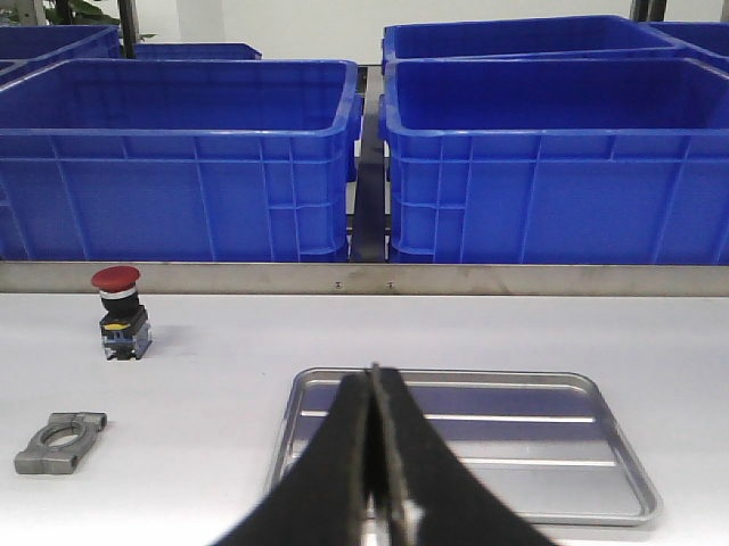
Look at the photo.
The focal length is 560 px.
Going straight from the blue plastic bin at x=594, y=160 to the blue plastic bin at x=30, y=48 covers 91.7 cm.
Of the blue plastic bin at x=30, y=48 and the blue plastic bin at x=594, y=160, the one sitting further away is the blue plastic bin at x=30, y=48.
